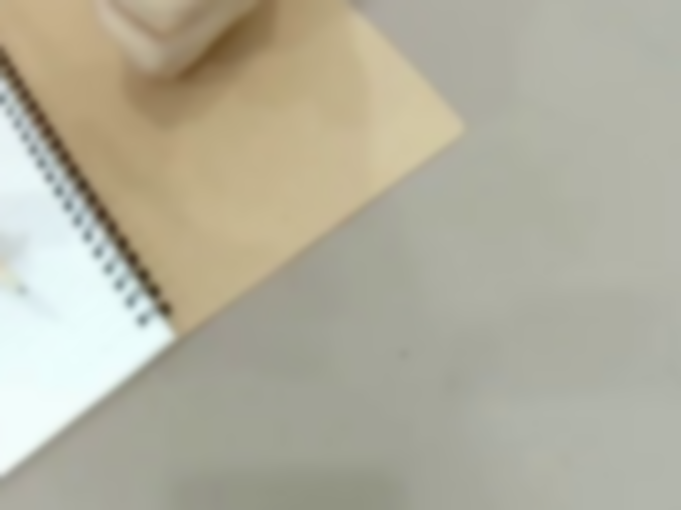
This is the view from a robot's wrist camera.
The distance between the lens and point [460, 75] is 11.0 inches.
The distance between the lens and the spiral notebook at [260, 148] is 10.9 inches.
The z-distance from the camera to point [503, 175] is 10.5 inches.
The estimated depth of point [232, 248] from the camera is 10.5 inches.
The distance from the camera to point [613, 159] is 10.4 inches.
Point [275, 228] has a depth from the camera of 10.6 inches.
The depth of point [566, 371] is 9.6 inches.
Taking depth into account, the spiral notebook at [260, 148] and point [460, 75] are 3.4 inches apart.
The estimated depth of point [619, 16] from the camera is 11.0 inches.
